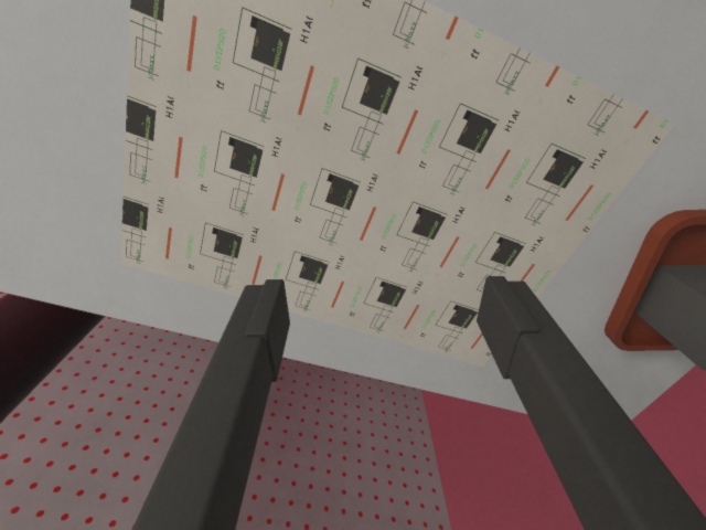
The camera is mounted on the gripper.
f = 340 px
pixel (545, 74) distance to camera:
0.185 m
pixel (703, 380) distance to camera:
1.675 m
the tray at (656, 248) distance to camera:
0.226 m
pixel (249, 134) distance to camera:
0.199 m
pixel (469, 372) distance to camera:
0.300 m
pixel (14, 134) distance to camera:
0.199 m
